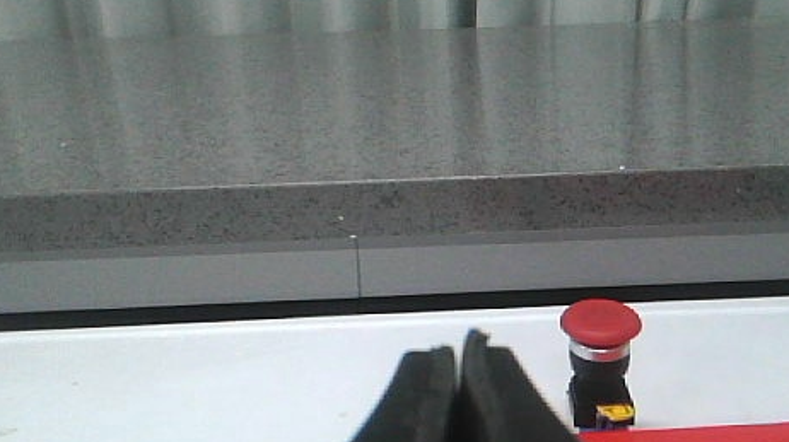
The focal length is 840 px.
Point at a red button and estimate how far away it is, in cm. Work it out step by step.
Position in the image: (596, 323)
Edges: (561, 323), (641, 323)
Span in pixels = 641 - 561 = 80 px
Physical span ≈ 3.8 cm
Depth = focal length · physical span / span in pixels = 840 · 3.8 / 80 = 39.9 cm
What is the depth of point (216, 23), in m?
1.05
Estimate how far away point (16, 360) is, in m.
0.53
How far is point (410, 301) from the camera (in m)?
0.59
